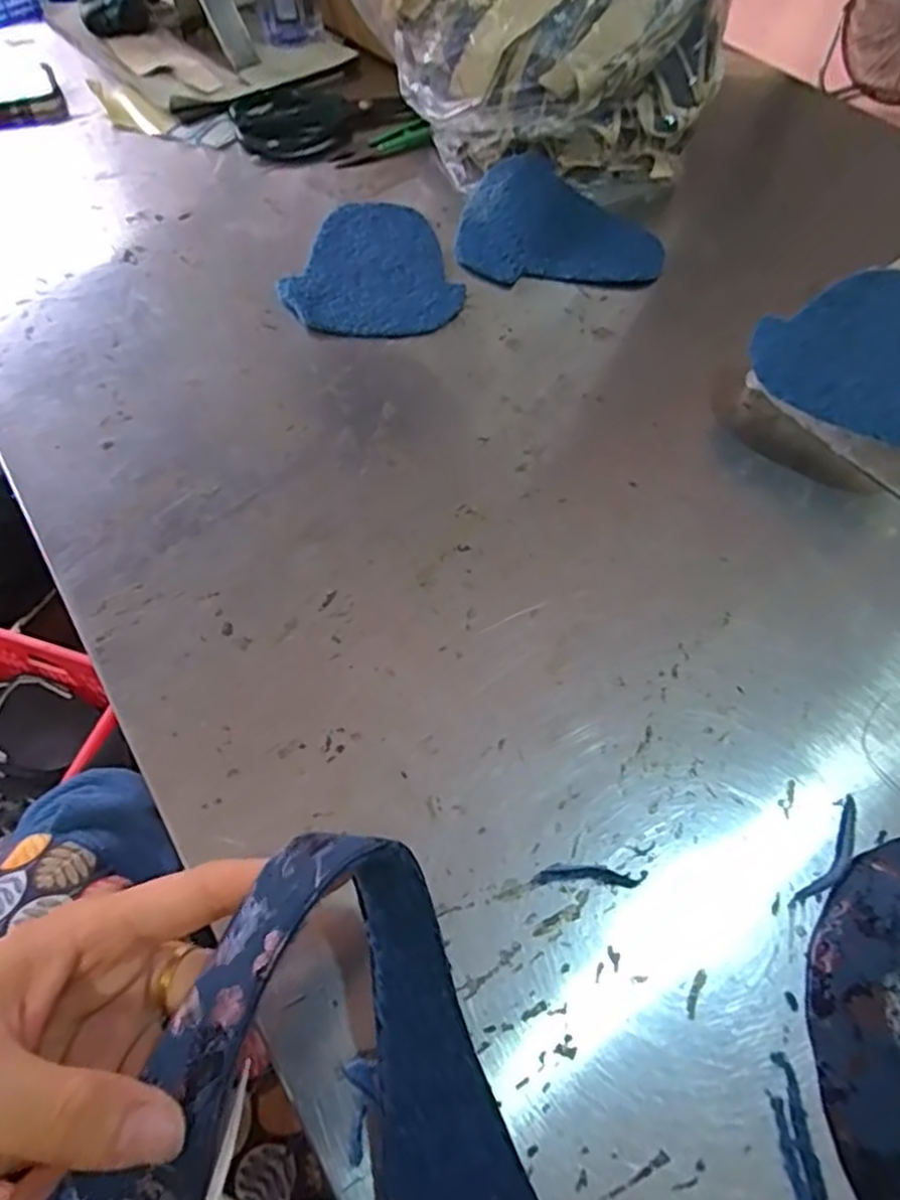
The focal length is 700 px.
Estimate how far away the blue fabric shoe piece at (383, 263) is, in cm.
50.7
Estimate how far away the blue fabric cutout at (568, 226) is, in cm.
52.6
